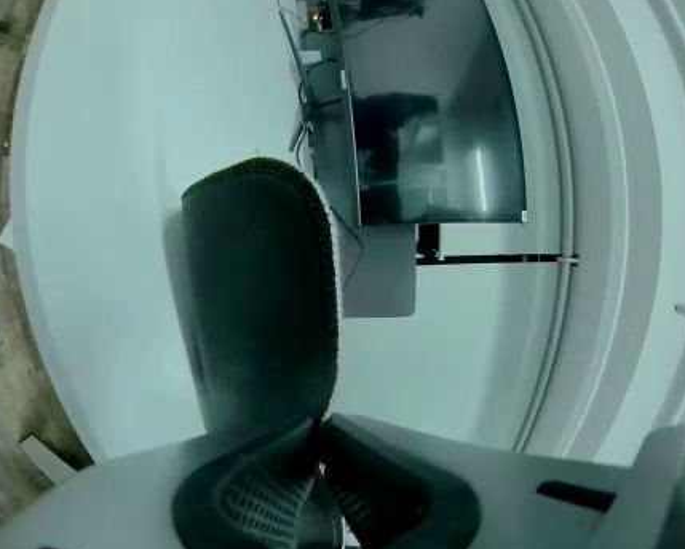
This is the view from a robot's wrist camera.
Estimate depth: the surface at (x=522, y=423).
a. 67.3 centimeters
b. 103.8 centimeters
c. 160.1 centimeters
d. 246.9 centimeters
b. 103.8 centimeters

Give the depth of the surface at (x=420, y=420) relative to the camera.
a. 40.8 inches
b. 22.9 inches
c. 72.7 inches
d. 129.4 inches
a. 40.8 inches

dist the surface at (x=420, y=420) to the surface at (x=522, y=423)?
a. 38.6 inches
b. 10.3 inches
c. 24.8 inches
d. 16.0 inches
c. 24.8 inches

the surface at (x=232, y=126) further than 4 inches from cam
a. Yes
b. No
a. Yes

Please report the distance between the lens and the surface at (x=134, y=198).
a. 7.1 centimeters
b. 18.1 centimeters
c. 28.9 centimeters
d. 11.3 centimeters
d. 11.3 centimeters

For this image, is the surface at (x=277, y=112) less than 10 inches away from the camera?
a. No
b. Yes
a. No

